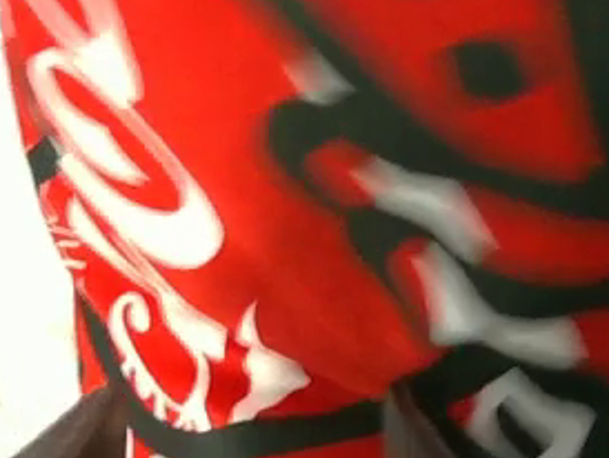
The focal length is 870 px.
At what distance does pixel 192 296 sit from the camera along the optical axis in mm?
148

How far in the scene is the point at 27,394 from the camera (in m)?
0.327

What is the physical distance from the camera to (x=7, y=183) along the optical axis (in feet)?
0.992

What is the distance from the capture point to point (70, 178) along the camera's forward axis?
16.2cm

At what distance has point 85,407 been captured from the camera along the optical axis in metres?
0.131

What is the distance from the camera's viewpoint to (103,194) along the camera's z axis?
154 millimetres

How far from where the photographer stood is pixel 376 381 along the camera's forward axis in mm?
133
